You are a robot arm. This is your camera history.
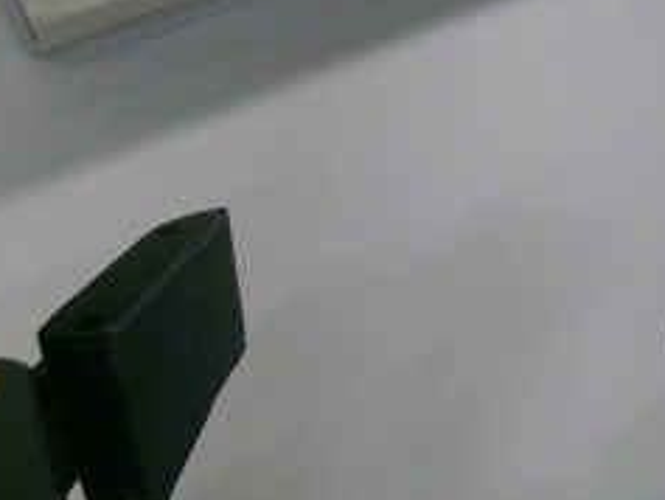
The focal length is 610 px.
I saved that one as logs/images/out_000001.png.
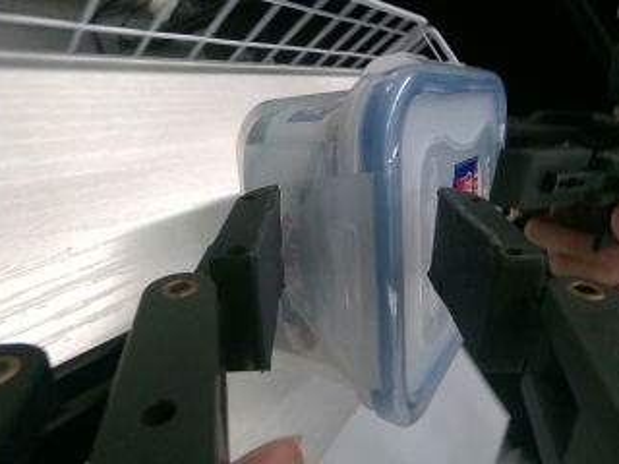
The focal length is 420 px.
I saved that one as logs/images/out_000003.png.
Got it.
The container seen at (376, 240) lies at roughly 4.0 inches from the camera.
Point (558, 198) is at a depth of 6.4 inches.
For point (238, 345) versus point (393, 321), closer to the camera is point (238, 345).
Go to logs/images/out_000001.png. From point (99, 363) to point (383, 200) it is 4.8 inches.
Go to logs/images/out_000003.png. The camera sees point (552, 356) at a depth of 2.7 inches.
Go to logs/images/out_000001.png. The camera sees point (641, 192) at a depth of 7.3 inches.
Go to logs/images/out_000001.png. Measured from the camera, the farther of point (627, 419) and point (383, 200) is point (383, 200).
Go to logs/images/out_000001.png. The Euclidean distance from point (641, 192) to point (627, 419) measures 3.0 inches.
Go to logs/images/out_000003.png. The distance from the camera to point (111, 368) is 2.9 inches.
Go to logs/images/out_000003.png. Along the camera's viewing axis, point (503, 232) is 3.2 inches out.
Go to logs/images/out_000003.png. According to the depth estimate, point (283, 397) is 14.7 inches from the camera.
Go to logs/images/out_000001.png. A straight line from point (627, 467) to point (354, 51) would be 6.1 inches long.
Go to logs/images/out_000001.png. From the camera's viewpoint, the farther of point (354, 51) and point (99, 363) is point (354, 51).
